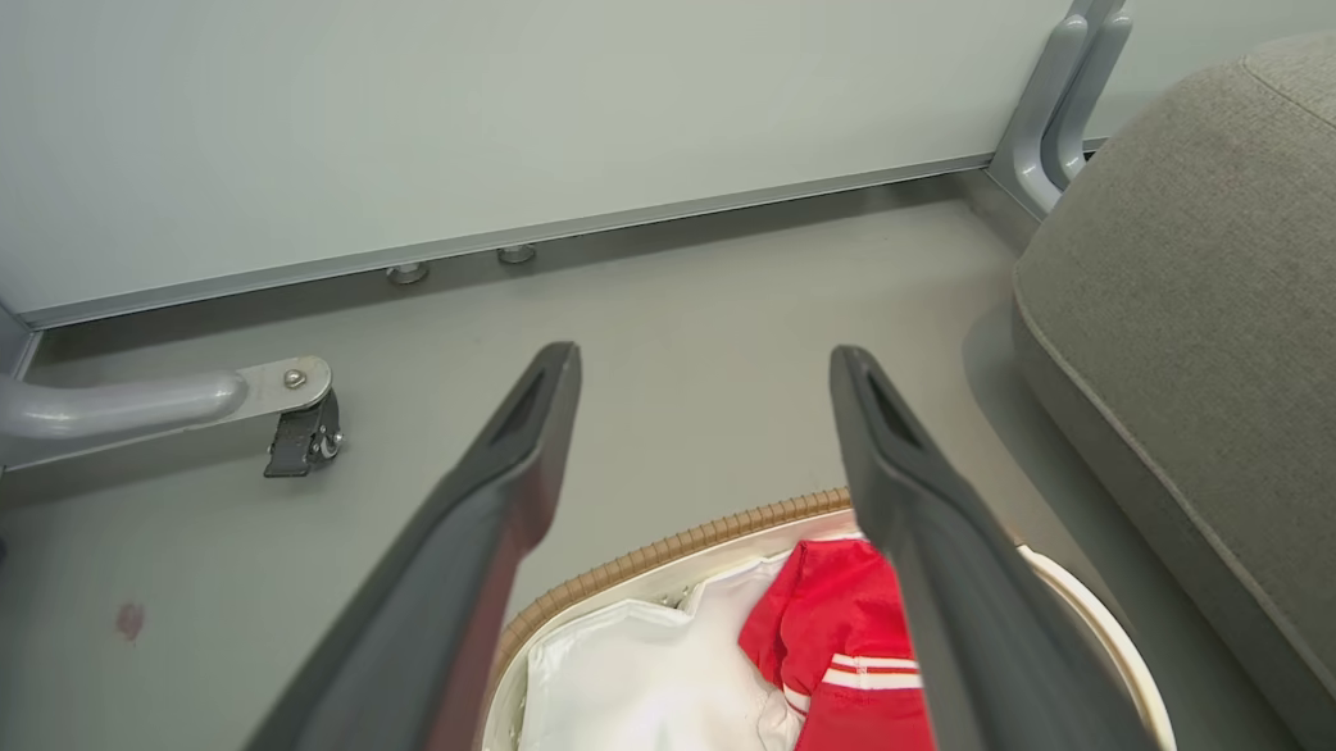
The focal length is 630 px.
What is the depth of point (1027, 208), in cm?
70.0
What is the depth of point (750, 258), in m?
0.673
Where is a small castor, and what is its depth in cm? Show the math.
Location: (300, 435)
Opposite edges: (287, 412), (318, 467)
Size in the image = sqrt((318 - 287)^2 + (467 - 412)^2) = 63 px
Physical size: about 4.5 cm
Distance = focal length * physical size / size in the image = 630 * 4.5 / 63 = 45.0 cm
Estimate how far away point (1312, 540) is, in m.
0.325
